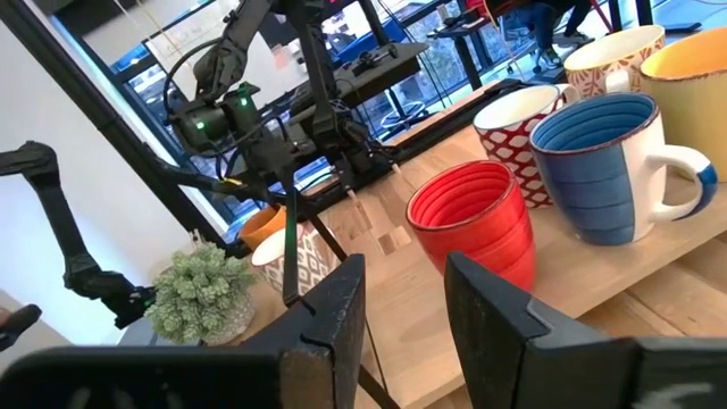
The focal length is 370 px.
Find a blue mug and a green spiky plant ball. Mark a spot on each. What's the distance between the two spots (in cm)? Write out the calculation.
Blue mug: at (602, 152), depth ≈ 24.5 cm
Green spiky plant ball: at (206, 283), depth ≈ 49.6 cm
Offset in the image plane ≈ 40.2 cm
Depth offset = 49.6 - 24.5 = 25.1 cm
Total distance = sqrt(offset in the image plane^2 + depth offset^2) = sqrt(40.2^2 + 25.1^2) = 47.4 cm
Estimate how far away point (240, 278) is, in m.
0.526
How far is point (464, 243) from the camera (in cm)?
25.9
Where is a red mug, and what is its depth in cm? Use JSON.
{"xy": [456, 194], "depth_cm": 32.1}
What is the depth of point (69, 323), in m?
2.537
